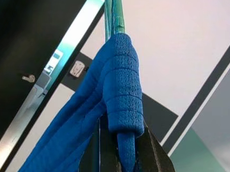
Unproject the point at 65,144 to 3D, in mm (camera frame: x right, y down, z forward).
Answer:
(-28, 32, 118)

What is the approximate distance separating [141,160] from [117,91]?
26mm

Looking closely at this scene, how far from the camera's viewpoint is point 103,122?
8.6 cm

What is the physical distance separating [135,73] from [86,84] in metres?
0.040

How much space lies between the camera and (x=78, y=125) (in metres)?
0.118

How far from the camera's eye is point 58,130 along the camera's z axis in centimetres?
13.1

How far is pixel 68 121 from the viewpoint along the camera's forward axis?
12.6 centimetres

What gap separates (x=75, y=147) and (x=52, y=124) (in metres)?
0.032

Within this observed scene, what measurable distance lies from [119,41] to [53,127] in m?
0.075

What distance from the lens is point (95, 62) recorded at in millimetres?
107

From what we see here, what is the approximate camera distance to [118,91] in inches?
3.24

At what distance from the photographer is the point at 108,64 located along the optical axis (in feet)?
0.305

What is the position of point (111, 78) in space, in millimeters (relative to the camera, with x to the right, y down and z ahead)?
(-1, -3, 87)

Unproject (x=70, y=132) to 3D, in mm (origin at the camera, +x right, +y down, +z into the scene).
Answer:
(-25, 26, 120)

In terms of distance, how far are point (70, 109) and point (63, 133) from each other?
0.049ft

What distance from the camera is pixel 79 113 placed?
122mm

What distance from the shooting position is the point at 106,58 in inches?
3.78
